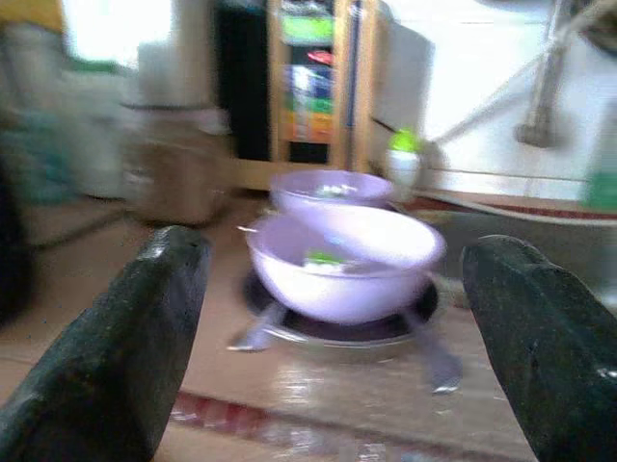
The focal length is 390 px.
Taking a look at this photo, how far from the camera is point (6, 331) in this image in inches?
11.59

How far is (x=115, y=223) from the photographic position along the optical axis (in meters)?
0.50

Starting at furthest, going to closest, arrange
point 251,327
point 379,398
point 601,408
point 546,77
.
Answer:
point 546,77 > point 251,327 > point 379,398 > point 601,408

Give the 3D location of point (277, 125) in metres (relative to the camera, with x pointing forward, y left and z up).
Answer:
(0.556, 0.047, 0.149)

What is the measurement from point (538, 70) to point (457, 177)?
204mm

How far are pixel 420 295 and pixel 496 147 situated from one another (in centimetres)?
46.9

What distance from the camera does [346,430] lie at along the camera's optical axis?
0.22 meters

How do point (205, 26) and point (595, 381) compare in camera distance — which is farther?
point (205, 26)

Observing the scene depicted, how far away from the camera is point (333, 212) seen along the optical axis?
14.71 inches

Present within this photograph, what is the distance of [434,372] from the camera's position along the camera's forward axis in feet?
0.85

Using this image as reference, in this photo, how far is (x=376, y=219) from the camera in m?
0.36

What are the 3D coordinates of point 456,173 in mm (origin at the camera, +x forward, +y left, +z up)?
(690, -261, 99)

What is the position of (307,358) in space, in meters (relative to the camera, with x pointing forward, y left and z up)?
(0.269, 0.002, -0.090)

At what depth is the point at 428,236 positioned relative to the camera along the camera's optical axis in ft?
1.02

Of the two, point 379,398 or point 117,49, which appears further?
point 117,49

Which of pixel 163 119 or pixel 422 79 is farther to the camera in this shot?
pixel 422 79

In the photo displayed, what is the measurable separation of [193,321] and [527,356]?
70 mm

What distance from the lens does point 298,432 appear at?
0.22 m

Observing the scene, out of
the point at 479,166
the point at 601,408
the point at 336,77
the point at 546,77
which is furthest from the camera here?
the point at 479,166

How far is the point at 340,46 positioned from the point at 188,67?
0.653ft

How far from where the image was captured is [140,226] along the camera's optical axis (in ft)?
1.63

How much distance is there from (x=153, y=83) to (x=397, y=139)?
1.155 ft

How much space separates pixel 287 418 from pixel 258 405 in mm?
20
